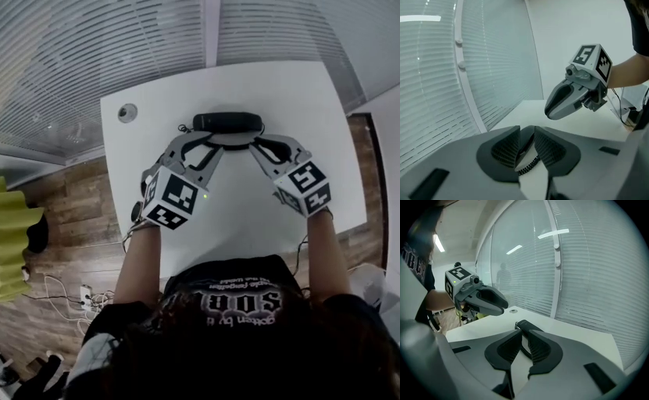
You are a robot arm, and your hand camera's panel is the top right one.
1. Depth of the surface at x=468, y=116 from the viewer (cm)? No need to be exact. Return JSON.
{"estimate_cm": 31}
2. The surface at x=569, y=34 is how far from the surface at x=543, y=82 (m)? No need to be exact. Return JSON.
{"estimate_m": 0.89}
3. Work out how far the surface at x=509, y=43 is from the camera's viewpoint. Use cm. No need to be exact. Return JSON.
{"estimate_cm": 55}
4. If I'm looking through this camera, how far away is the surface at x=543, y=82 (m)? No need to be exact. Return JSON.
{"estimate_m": 1.23}
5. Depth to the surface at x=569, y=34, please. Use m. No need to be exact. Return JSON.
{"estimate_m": 0.78}
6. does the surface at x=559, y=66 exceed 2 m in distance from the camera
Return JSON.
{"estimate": false}
